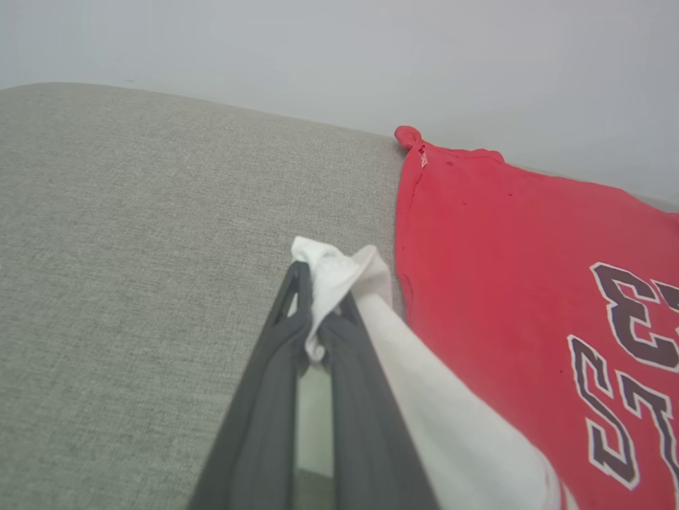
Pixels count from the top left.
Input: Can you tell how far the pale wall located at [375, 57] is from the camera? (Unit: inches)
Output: About 18.5 in
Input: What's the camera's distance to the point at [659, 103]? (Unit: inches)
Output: About 19.2 in
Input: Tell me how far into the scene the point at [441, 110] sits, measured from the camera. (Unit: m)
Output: About 0.516 m
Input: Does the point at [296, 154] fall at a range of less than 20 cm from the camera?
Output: No
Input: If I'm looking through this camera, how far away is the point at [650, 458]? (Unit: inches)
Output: About 6.3 in
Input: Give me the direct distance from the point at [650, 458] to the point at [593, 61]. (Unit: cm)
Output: About 50.8 cm
